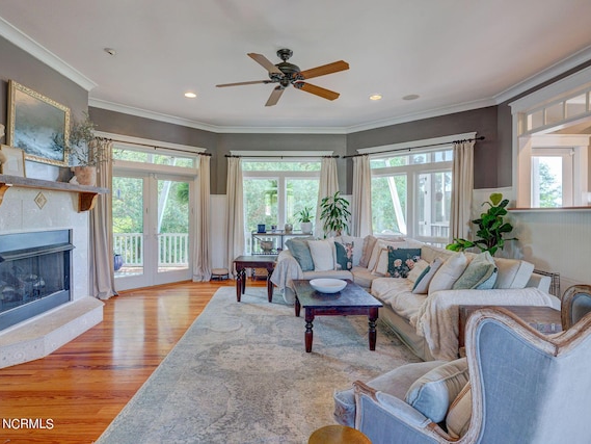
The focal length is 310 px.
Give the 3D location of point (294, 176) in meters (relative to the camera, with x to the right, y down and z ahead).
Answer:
(-0.02, -0.92, 6.28)

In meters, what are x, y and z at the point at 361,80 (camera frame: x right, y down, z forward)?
(0.86, -1.83, 4.03)

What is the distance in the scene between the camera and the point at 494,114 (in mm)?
4718

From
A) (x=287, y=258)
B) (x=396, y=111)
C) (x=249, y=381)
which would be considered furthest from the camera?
(x=396, y=111)

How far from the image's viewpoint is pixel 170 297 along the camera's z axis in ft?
15.8

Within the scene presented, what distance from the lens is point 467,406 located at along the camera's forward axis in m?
1.08

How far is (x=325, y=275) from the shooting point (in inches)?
173

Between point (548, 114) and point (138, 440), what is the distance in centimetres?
576

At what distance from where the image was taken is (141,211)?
17.7 feet

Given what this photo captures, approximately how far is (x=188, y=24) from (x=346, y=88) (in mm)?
2244

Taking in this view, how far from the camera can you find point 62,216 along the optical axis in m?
3.71

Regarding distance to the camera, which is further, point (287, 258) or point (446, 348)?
point (287, 258)

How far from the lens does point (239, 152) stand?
615 centimetres

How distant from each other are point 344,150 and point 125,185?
410 cm

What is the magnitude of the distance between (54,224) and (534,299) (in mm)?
4871

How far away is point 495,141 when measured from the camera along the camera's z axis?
4.68 meters

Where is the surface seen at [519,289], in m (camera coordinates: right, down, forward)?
(1.87, 0.56, 2.61)

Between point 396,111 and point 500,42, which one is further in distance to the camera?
point 396,111

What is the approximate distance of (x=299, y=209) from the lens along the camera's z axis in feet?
20.9

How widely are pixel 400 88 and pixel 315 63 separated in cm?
144

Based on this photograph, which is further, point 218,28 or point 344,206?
point 344,206

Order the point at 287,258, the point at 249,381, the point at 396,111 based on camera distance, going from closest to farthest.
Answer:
the point at 249,381, the point at 287,258, the point at 396,111

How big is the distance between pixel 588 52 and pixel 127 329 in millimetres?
5863
